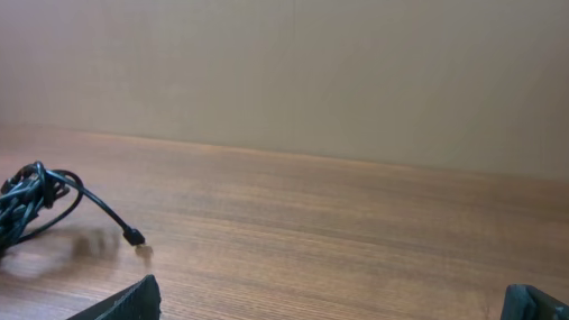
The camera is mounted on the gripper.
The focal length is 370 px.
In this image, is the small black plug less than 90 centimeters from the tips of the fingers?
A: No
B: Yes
B

